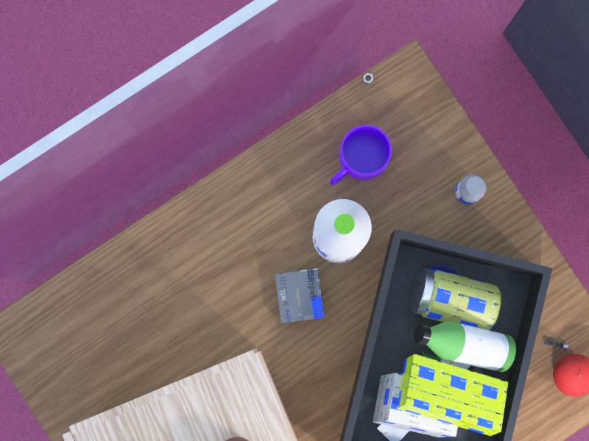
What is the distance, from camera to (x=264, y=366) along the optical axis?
2402mm

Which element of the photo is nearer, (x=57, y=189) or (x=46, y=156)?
(x=46, y=156)

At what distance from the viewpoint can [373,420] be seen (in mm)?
2457

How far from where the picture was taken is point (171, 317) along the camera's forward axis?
100.39 inches

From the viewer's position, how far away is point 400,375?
241.6 centimetres

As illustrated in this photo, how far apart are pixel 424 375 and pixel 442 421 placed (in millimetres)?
84

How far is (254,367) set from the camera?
2291 mm

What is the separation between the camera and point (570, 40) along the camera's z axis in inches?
120.06

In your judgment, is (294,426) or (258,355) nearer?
(258,355)

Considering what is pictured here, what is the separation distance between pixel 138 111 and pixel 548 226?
135.0 centimetres

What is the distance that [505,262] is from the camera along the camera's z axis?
2437 millimetres

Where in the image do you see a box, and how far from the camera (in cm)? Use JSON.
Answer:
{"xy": [452, 395], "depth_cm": 239.5}

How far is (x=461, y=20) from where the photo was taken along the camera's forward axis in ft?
11.562

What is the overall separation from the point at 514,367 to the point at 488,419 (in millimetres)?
131

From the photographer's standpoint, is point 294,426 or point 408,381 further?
point 294,426

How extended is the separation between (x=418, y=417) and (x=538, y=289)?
0.927 ft

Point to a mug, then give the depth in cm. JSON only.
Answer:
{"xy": [364, 153], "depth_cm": 256.7}

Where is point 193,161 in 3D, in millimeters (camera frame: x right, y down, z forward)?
(-222, -130, 3323)

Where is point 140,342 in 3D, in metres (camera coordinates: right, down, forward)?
(-0.258, 0.205, 2.547)
